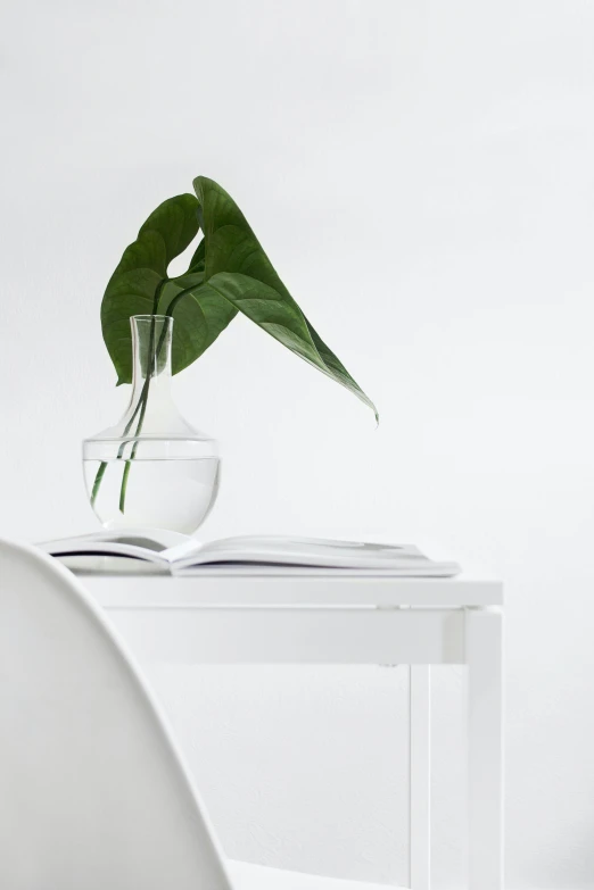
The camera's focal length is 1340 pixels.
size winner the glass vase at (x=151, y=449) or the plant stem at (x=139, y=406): the plant stem
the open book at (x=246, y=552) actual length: 0.38 meters
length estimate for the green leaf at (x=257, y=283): 0.31 meters
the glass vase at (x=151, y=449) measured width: 0.14 meters
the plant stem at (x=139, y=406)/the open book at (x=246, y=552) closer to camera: the open book
